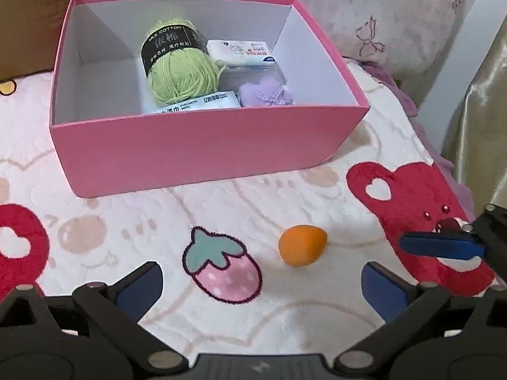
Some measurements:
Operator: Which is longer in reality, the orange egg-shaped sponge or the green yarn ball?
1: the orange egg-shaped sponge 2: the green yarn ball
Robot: 2
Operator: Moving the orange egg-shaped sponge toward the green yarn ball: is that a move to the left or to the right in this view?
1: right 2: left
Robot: 2
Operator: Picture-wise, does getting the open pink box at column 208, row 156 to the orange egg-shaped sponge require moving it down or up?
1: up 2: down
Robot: 2
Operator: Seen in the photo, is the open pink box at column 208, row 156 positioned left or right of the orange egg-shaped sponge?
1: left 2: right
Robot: 1
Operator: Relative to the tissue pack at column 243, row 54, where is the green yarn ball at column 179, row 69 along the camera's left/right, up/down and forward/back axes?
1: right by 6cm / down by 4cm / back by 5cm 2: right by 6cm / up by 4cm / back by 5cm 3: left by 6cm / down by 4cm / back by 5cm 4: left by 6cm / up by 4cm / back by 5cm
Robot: 3
